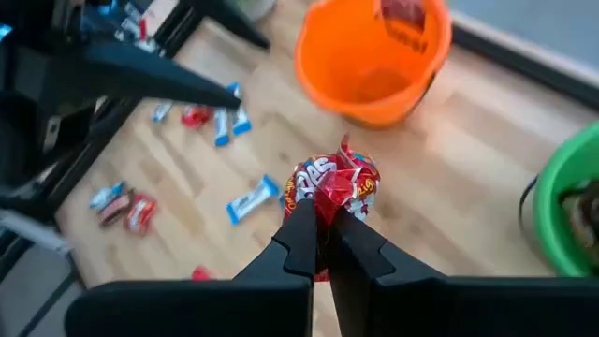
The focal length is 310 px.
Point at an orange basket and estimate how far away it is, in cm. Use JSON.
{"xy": [372, 48], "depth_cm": 42.7}
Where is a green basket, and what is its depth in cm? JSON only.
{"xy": [560, 179], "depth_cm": 25.7}
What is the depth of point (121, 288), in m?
0.033
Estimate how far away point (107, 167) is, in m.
0.651
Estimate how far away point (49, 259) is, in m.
0.663
